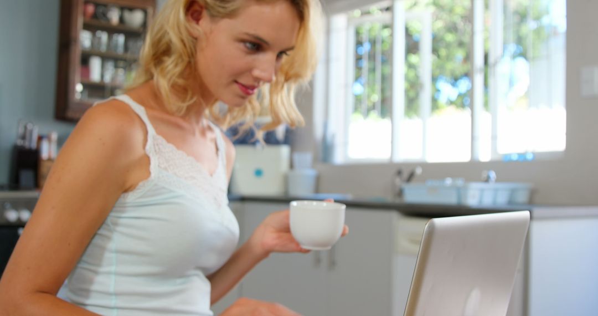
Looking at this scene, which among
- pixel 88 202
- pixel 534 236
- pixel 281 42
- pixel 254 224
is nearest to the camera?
pixel 88 202

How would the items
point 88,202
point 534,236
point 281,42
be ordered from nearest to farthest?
1. point 88,202
2. point 281,42
3. point 534,236

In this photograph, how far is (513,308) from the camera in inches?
74.4

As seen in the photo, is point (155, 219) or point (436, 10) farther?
point (436, 10)

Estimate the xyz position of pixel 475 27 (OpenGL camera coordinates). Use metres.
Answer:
(0.94, 0.69, -2.98)

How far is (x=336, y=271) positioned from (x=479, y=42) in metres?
1.42

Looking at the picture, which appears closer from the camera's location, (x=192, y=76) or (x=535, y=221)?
(x=192, y=76)

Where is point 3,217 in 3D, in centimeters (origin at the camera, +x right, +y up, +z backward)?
(-128, -26, -244)

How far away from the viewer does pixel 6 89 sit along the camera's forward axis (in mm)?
3217

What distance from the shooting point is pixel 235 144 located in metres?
3.73

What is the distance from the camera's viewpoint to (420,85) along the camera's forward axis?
3.33 metres

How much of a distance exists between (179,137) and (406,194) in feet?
5.74

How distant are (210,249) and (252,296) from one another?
208 cm

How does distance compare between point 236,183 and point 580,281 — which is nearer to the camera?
point 580,281

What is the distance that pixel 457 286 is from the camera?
69 cm

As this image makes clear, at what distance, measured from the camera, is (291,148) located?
156 inches

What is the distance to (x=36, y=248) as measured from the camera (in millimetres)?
821

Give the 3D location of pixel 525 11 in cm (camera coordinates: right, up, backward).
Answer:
(112, 72, -278)

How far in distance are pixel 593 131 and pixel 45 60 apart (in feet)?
9.74

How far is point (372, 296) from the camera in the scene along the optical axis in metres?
2.47

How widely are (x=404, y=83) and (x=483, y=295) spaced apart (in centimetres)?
280

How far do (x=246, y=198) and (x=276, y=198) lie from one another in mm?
305

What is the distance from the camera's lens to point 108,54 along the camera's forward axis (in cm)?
343
